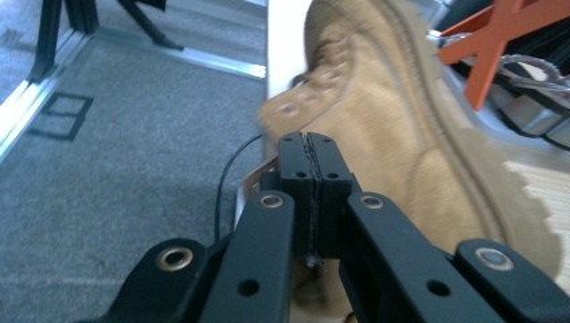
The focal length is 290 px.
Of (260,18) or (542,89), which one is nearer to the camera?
(542,89)

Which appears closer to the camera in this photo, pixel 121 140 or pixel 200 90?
pixel 121 140

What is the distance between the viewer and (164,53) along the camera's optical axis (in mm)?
1234

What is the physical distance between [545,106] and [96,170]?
0.99 metres

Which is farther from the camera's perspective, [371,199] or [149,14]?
[149,14]

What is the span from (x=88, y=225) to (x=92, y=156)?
0.22 meters

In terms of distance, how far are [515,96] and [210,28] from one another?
1396mm

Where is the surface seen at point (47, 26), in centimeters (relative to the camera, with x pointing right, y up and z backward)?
(-76.7, 43.8, -94.0)

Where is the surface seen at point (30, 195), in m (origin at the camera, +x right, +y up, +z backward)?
(-0.649, -0.090, -0.739)

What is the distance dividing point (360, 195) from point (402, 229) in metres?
0.02

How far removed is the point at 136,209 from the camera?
802 mm

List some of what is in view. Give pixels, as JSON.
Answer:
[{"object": "boot", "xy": [403, 135]}]

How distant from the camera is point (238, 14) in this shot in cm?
165.6

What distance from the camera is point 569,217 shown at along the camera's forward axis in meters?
0.32

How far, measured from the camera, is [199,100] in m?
1.13

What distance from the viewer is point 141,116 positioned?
3.280 feet

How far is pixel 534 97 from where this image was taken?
1.198 feet

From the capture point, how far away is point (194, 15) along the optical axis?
4.923ft
